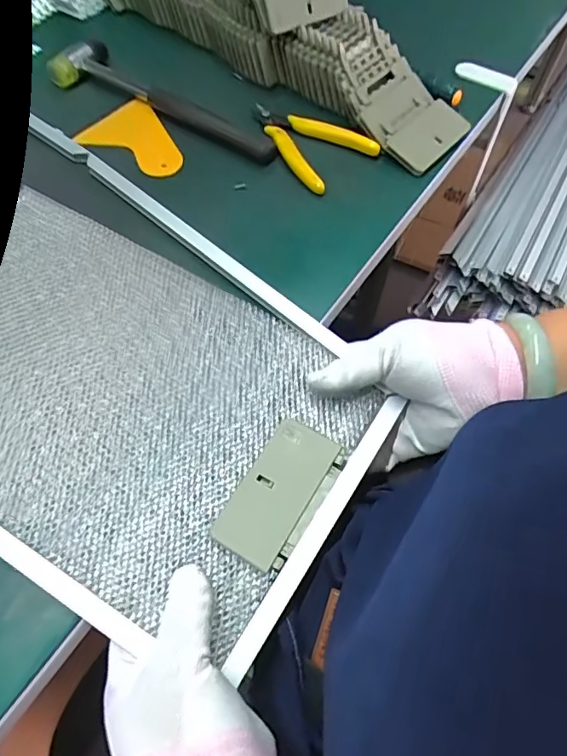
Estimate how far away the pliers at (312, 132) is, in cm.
44.9
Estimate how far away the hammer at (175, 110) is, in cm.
46.8
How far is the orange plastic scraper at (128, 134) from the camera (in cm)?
45.3
